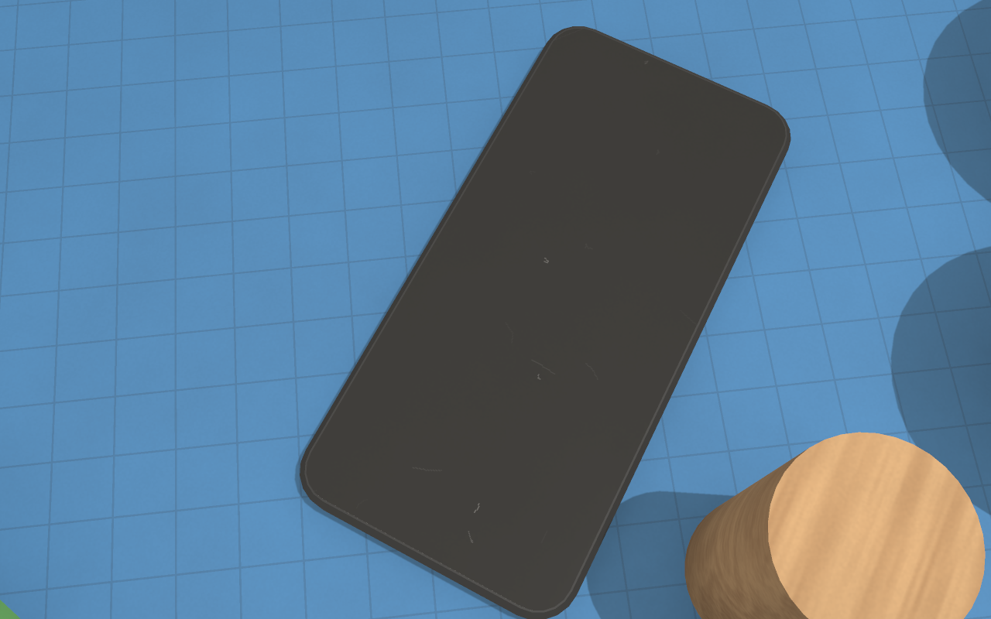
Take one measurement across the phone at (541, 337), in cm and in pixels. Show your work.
True size ≈ 15.8 cm
Edges: (419, 562), (686, 70)
Apparent size = sqrt((686 - 419)^2 + (562 - 70)^2) = 560 px
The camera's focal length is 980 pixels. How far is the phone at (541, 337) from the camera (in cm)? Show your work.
Distance from the camera = focal length * true size / apparent size = 980 * 15.8 / 560 = 27.6 cm
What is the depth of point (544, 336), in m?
0.259
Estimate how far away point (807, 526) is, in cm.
17.4
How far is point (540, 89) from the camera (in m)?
0.284
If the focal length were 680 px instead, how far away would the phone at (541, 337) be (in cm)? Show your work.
Distance from the camera = focal length * true size / apparent size = 680 * 15.8 / 560 = 19.2 cm
